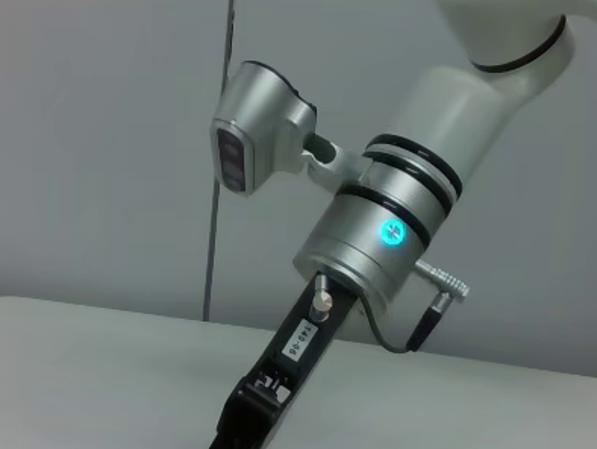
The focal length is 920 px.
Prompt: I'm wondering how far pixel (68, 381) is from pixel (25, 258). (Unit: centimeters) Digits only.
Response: 21.5

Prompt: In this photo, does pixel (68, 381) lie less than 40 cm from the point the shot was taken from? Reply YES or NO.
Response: NO.

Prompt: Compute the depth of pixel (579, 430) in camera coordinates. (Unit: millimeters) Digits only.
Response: 670

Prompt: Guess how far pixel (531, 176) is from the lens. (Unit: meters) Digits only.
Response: 0.776

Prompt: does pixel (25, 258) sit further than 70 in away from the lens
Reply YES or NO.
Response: NO.

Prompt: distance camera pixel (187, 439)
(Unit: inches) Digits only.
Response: 22.9

